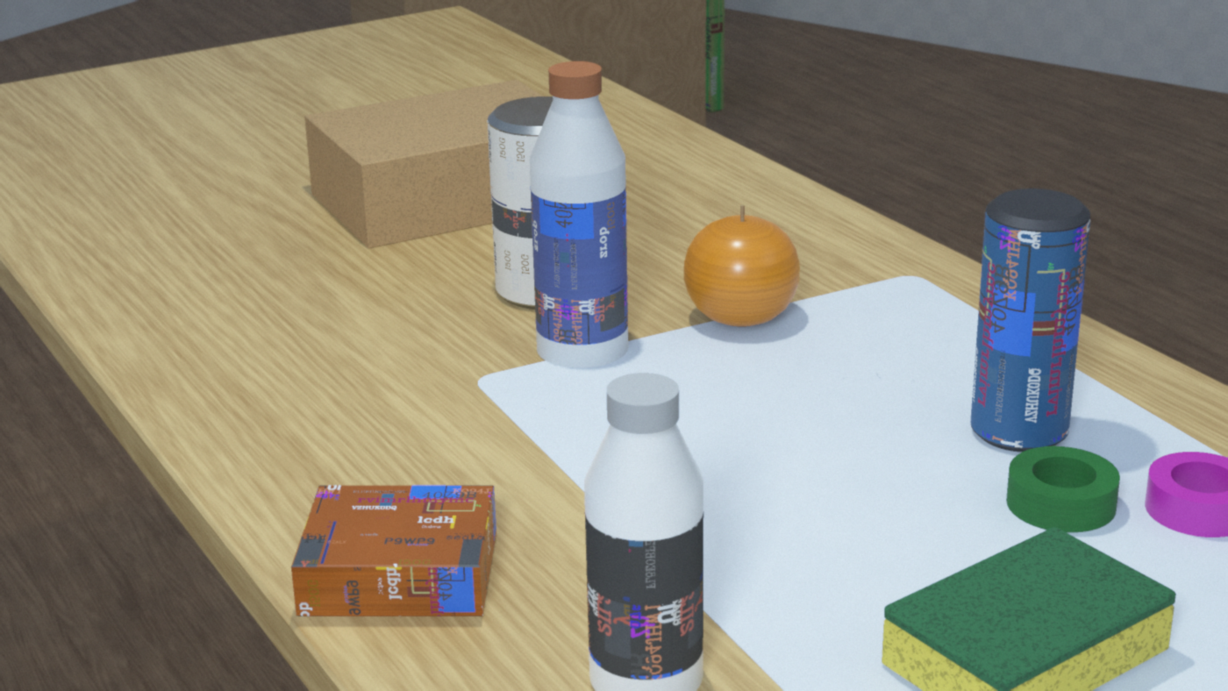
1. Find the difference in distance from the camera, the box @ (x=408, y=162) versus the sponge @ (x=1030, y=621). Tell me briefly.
Something like 46.1 cm.
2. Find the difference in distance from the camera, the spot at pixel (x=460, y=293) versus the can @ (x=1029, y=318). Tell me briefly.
Something like 24.2 cm.
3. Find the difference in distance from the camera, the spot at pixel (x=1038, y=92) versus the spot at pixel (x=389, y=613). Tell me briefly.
Something like 301.2 cm.
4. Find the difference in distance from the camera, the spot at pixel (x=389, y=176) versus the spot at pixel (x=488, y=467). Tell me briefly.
Something like 26.4 cm.
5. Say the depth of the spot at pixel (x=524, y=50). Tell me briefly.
Roughly 169.5 cm from the viewpoint.
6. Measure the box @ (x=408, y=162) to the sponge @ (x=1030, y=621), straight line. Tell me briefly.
That's roughly 61.1 cm.
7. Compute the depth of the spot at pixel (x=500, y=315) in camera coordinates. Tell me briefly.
I'd say 117.9 cm.
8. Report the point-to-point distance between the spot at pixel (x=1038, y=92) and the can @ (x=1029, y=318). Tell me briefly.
About 303.7 cm apart.
